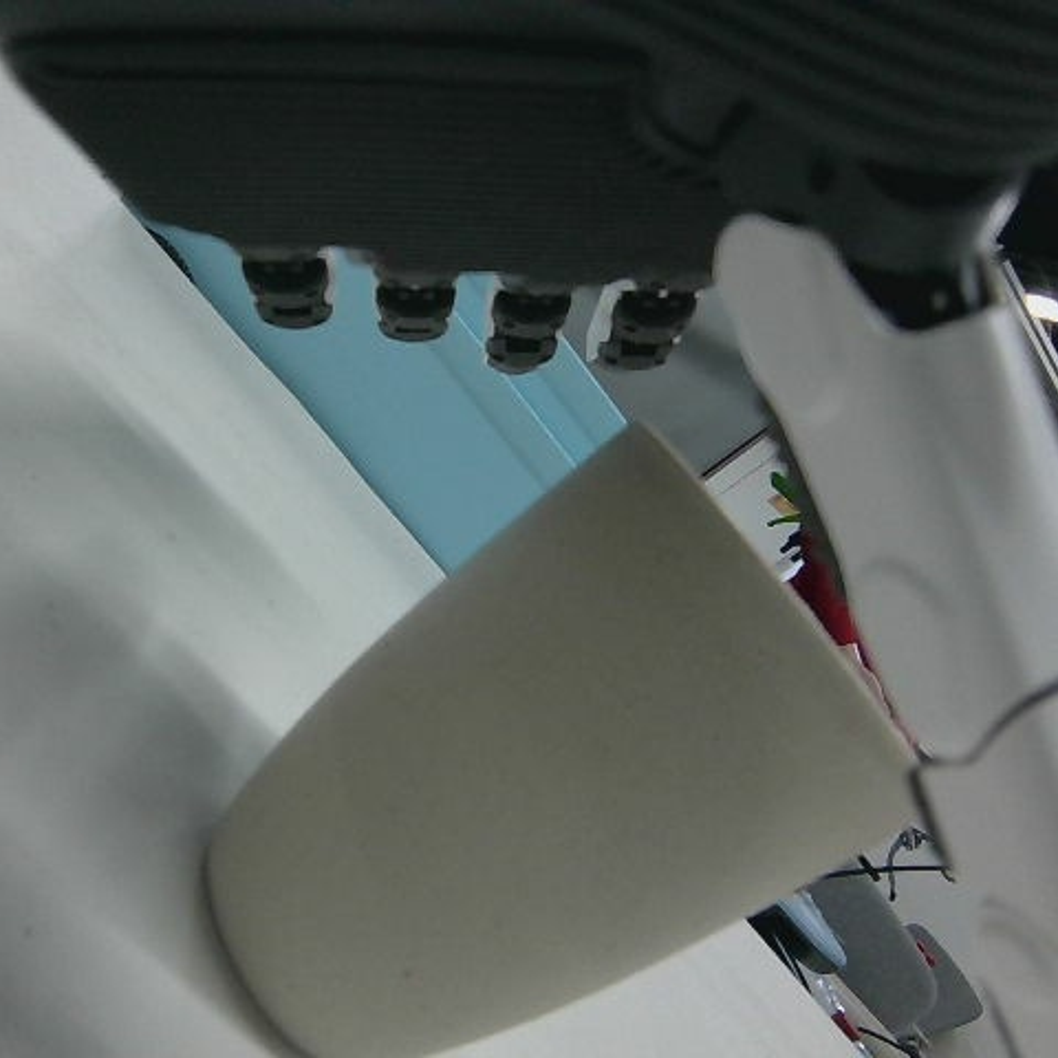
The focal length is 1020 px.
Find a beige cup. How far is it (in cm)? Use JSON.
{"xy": [607, 743], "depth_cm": 13.5}
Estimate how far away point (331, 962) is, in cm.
15.5
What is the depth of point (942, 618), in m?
0.075
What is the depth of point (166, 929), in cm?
16.1
